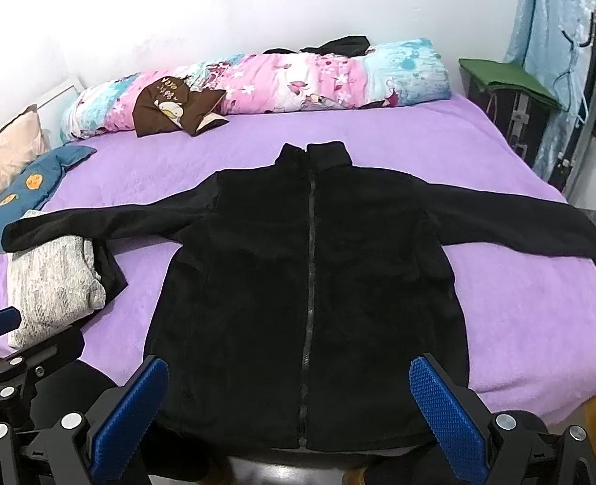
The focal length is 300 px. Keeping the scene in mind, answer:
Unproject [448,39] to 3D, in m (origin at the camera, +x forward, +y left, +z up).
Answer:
(1.104, -0.734, 1.017)

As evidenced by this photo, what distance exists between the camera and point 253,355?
43.2cm

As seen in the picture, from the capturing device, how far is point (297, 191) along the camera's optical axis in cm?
68.6

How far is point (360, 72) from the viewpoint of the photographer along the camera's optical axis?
103.5cm

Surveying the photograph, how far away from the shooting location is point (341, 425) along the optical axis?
1.186 feet

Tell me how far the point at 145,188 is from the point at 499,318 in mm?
939

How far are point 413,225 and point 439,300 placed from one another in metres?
0.175

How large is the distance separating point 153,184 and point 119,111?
687 millimetres

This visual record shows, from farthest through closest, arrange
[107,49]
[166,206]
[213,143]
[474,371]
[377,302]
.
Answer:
[107,49] → [213,143] → [166,206] → [377,302] → [474,371]

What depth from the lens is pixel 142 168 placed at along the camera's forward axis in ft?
3.048

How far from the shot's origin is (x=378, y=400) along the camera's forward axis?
36.3 cm

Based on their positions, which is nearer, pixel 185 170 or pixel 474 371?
pixel 474 371

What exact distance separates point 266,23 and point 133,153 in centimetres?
88.2

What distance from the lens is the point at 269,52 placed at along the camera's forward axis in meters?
1.278

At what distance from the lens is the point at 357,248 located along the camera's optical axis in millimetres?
541

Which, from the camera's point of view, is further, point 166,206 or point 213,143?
point 213,143

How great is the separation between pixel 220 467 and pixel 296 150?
0.860 m

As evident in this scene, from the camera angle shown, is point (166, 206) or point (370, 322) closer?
point (370, 322)

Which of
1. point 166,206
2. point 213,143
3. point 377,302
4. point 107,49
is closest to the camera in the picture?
point 377,302

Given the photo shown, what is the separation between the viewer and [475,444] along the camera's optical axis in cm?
5.9

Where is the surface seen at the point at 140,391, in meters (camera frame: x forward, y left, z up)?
(0.081, 0.052, -0.048)

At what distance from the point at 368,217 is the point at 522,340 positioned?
37.2cm

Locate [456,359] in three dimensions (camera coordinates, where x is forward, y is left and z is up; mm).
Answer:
(363, -226, -159)
